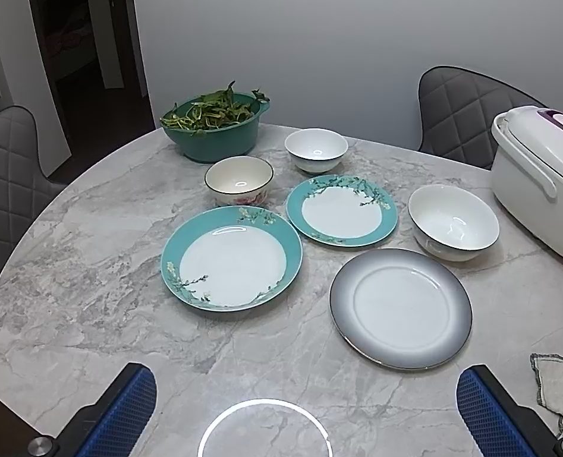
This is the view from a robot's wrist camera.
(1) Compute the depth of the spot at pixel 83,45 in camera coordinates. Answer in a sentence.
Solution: From the lens, the spot at pixel 83,45 is about 10.8 feet away.
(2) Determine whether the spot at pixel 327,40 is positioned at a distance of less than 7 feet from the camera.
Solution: yes
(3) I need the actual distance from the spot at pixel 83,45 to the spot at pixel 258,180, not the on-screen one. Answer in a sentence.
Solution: The Euclidean distance from the spot at pixel 83,45 to the spot at pixel 258,180 measures 12.8 feet.
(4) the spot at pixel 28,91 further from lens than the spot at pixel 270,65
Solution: yes
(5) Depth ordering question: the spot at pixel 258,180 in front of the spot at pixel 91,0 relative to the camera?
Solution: yes
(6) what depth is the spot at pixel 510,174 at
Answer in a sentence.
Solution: The photo places the spot at pixel 510,174 at a depth of 2.0 feet.
